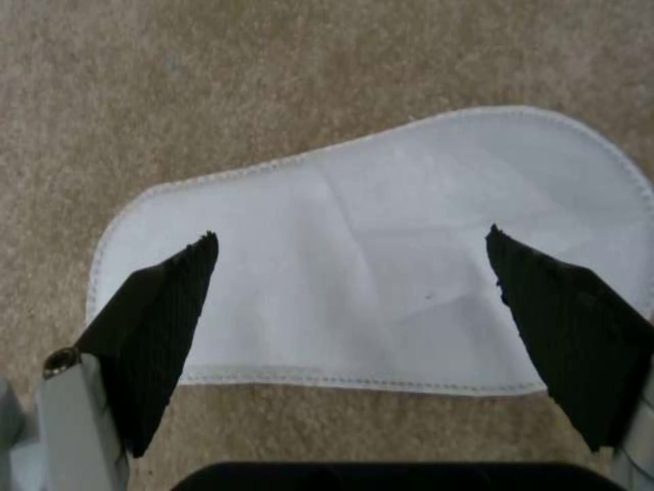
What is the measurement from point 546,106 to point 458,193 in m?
0.069

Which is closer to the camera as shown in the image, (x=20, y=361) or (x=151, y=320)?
(x=151, y=320)

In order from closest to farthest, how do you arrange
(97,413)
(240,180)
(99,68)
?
(97,413) < (240,180) < (99,68)

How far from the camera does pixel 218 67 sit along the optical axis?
223 mm

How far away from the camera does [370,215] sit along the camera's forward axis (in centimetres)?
17.3

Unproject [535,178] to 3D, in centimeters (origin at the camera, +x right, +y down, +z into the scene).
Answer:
(10.4, -2.6, 16.6)

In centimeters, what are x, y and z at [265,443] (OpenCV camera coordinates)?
(-3.0, 6.9, 15.6)

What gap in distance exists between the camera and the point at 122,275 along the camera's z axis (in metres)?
0.179

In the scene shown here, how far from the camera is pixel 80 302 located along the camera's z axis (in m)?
0.188

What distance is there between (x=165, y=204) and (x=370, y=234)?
119 millimetres

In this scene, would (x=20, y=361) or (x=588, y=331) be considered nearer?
(x=588, y=331)

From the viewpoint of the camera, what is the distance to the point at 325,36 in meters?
0.220

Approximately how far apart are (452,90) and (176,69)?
181mm

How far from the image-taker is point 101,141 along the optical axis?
0.217 metres

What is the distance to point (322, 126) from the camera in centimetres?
19.9

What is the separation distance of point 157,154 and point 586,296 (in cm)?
22.0

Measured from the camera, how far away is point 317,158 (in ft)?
0.623

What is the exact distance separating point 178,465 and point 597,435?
0.538 feet

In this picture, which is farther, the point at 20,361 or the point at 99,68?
the point at 99,68

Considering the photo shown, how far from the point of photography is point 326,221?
0.175m

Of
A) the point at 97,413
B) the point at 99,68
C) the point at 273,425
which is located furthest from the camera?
the point at 99,68

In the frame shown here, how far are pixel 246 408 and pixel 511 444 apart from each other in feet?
0.396

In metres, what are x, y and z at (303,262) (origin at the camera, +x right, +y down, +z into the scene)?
(-0.013, 0.006, 0.171)
